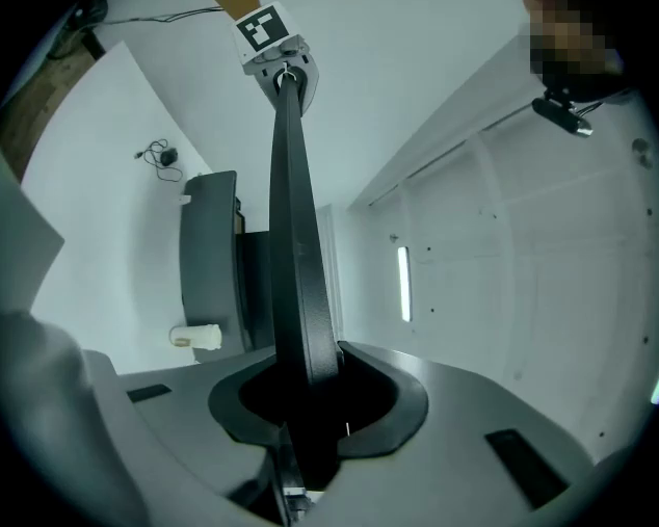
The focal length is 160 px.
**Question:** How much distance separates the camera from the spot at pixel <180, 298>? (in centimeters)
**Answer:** 49.3 cm

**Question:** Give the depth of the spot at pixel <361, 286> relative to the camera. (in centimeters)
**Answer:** 348.7 cm

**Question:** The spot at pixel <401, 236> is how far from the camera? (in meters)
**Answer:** 2.994 m

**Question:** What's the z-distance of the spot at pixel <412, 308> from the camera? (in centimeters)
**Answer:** 233.7 cm

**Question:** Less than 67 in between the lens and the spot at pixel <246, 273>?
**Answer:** yes

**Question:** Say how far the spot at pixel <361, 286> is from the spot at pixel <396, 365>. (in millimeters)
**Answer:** 3514 mm

